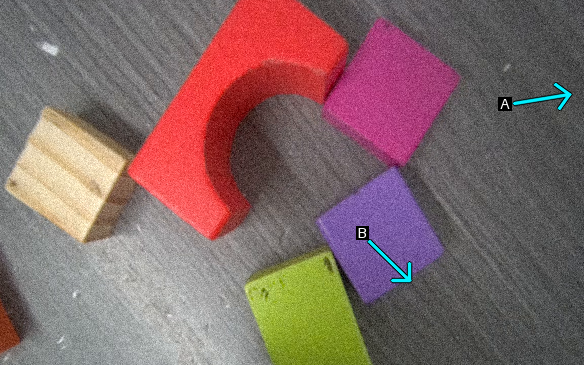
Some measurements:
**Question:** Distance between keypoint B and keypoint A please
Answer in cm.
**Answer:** 7.9

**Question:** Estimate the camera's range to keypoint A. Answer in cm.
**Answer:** 11.4

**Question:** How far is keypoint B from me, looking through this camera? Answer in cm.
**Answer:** 11.6

